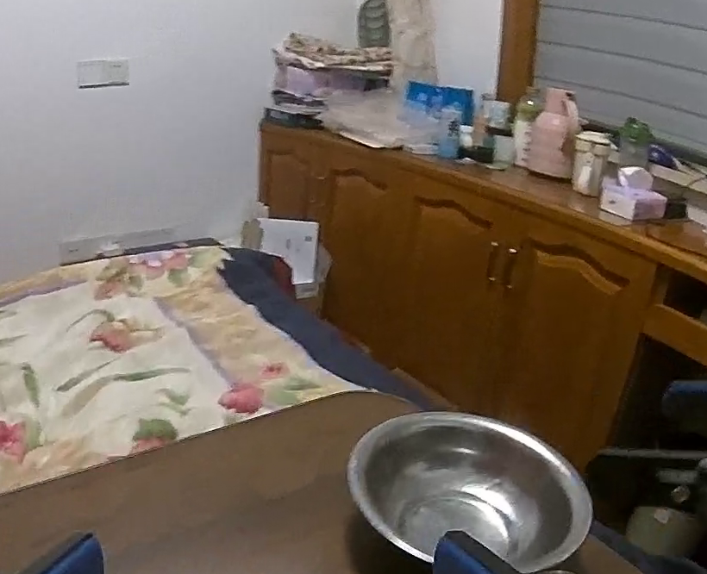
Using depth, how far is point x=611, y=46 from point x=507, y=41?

Approximately 34.2 cm

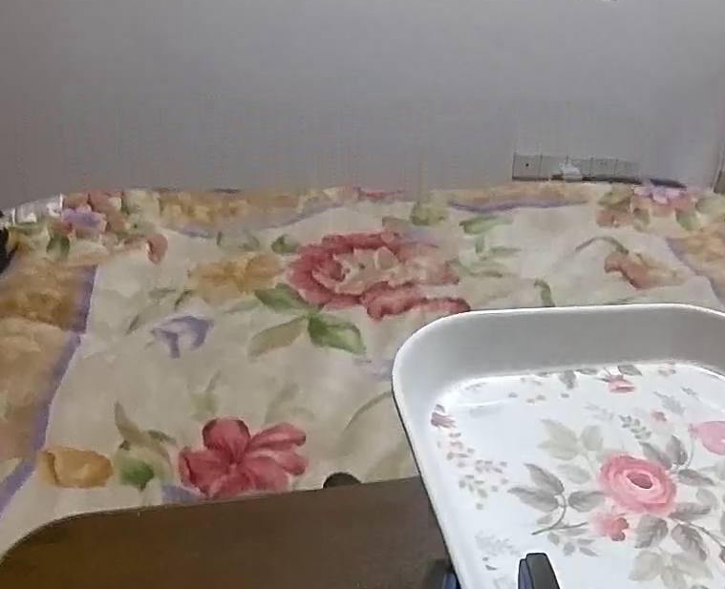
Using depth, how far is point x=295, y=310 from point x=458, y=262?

Approximately 28.9 cm

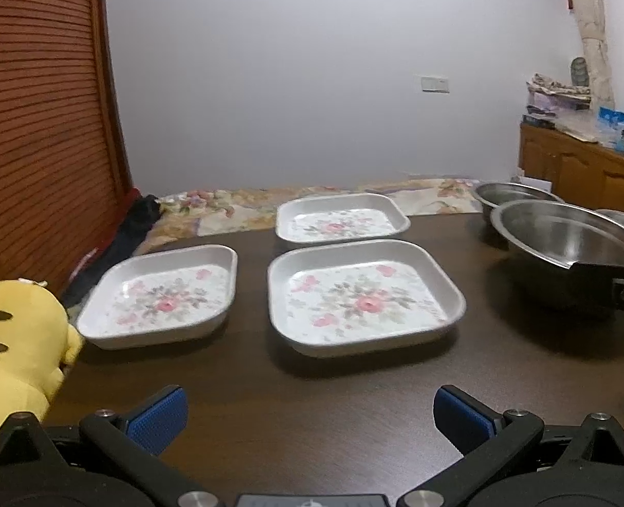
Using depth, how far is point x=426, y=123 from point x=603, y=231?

Approximately 199.6 cm

